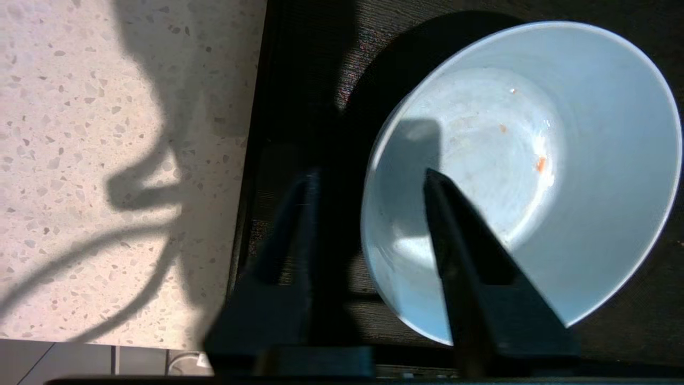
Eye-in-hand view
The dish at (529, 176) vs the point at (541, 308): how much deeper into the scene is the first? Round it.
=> 9 centimetres
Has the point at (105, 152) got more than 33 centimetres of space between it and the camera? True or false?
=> false
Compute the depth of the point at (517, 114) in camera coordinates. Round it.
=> 16 centimetres
